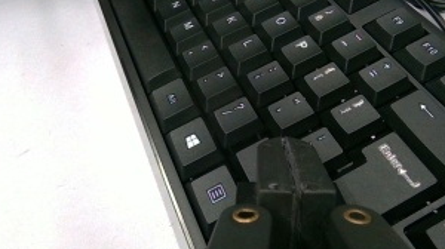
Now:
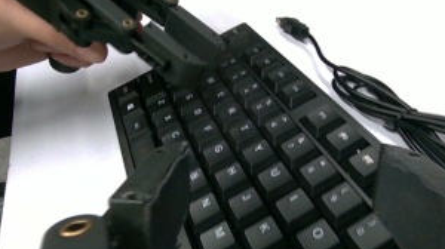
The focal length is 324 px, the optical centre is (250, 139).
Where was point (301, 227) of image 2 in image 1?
[266, 20]
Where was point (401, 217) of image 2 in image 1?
on the gripper
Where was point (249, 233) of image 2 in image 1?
[217, 24]
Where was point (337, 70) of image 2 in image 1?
out of view
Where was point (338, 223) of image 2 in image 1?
[300, 14]
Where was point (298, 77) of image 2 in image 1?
out of view
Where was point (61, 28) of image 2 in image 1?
out of view
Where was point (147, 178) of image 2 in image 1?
on the gripper
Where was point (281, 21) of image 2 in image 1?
out of view
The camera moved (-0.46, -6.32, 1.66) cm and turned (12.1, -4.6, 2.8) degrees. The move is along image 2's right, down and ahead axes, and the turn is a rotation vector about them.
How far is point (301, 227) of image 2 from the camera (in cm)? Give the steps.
Same point in image 1: (266, 20)
Lens distortion: small
Corrected for the turn = (266, 20) rotated by (-12.1, 4.6, -2.8) degrees = (287, 91)
Shift in y = 91 − 227 = -136 px
Pixels from centre = 91 − 139 = -48 px
Depth = (focal length × move down − pixels from centre × move ahead) / shift = (324 × (-6.32) − (-48) × 1.66) / (-136) = (-2047.68 − (-79.68)) / (-136) = -1968 / (-136) = 14.5 cm
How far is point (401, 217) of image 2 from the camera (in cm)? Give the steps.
Same point in image 1: it moves with the camera, so can't triangulate
Estimated depth ≈ 8.4 cm
